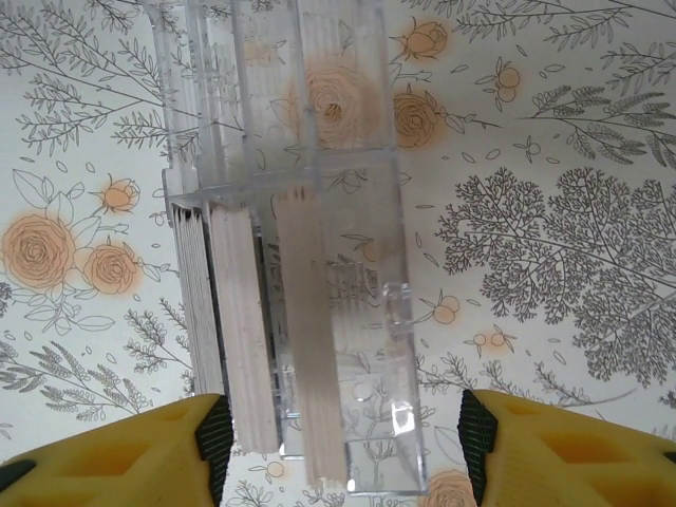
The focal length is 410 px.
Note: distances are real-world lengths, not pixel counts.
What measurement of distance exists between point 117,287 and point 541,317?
0.22 metres

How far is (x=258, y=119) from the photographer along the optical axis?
0.682 ft

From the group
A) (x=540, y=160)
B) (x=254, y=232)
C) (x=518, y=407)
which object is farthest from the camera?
(x=540, y=160)

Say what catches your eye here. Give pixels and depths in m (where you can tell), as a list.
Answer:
- credit cards (238,338): 0.138 m
- clear plastic box (317,137)

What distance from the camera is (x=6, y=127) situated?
0.703 feet

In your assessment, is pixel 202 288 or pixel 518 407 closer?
pixel 518 407

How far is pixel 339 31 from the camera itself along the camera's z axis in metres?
0.20

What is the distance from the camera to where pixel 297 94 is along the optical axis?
0.21m

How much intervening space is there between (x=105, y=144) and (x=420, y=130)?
0.534 feet

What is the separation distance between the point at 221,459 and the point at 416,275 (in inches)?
5.62

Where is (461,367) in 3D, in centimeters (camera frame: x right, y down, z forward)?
(6.2, 5.9, 21.3)

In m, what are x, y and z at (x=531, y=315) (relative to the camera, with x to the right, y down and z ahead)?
(0.097, 0.032, 0.209)

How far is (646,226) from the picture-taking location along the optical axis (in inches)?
8.00

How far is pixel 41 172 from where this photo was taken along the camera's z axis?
21.5 centimetres

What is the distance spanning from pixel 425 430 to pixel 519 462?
163 mm

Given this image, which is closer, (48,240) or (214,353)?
(214,353)

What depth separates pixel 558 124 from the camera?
0.20m

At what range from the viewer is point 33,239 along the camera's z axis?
21.8 cm
